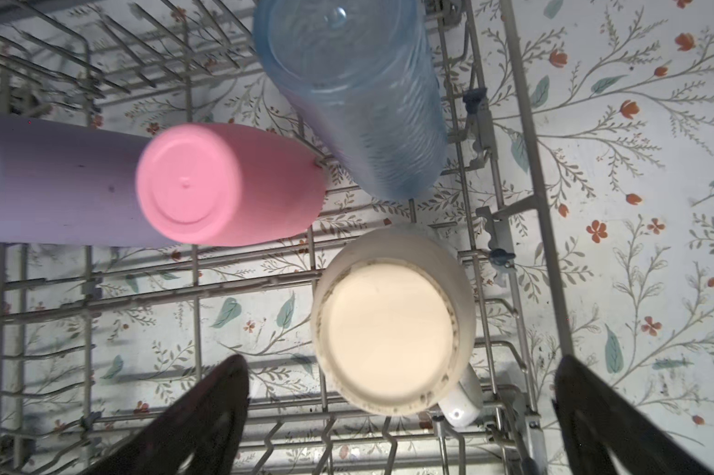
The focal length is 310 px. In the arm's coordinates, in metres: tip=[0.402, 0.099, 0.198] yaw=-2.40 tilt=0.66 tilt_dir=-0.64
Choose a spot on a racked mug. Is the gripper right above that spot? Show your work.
Racked mug: at (389, 333)
Going straight down, the gripper lands at: (414, 332)
Offset right in the image ~ -0.012 m
Offset up in the image ~ -0.001 m
Image right, in the arm's axes = (cos(yaw), sin(yaw)) = (cos(-2.40), sin(-2.40)) = (-0.737, -0.675)
Image up, in the arm's axes = (-sin(yaw), cos(yaw)) = (0.675, -0.737)
Move = offset right * image right + offset up * image up = -0.012 * (-0.737, -0.675) + (-0.001) * (0.675, -0.737) = (0.008, 0.009) m
Goal = tip + move = (0.402, 0.099) + (0.008, 0.009) = (0.410, 0.108) m
Length of the move = sqrt(0.008**2 + 0.009**2) = 0.012 m
Lined up (within 0.02 m)? 0.012 < 0.02, so yes
